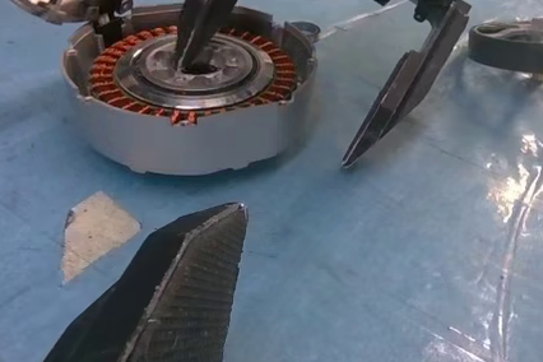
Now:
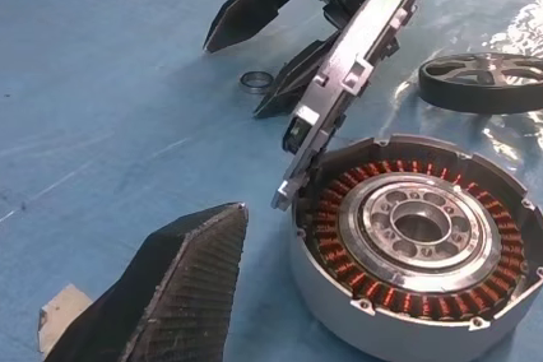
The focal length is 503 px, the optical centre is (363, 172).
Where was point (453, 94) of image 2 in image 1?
[502, 52]
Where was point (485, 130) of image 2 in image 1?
[534, 95]
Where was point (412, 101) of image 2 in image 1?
[460, 61]
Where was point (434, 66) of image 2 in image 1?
[485, 27]
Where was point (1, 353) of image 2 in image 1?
[28, 243]
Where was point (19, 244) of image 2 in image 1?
[56, 151]
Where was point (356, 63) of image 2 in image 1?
moved
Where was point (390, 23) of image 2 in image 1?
moved
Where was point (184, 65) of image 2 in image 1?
hidden
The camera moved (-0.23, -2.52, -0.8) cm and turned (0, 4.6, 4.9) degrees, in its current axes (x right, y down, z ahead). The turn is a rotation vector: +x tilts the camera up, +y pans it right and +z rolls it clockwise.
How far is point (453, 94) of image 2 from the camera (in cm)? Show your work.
Match in image 1: (502, 52)
Lens distortion: small
Corrected for the turn = (502, 52) rotated by (0, -4.6, -4.9) degrees = (449, 45)
Disparity in y = 45 - 94 = -49 px
Pixels from centre = 45 - 172 = -127 px
Depth = (focal length × move down - pixels from centre × move ahead) / disparity = (503 × (-2.52) - (-127) × (-0.8)) / (-49) = (-1267.56 - 101.6) / (-49) = -1369.16 / (-49) = 27.9 cm
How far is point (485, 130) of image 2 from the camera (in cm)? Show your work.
Match in image 1: (534, 95)
Lens distortion: small
Corrected for the turn = (534, 95) rotated by (0, -4.6, -4.9) degrees = (483, 84)
Disparity in y = 84 - 130 = -46 px
Pixels from centre = 84 - 172 = -88 px
Depth = (focal length × move down - pixels from centre × move ahead) / disparity = (503 × (-2.52) - (-88) × (-0.8)) / (-46) = (-1267.56 - 70.4) / (-46) = -1337.96 / (-46) = 29.1 cm
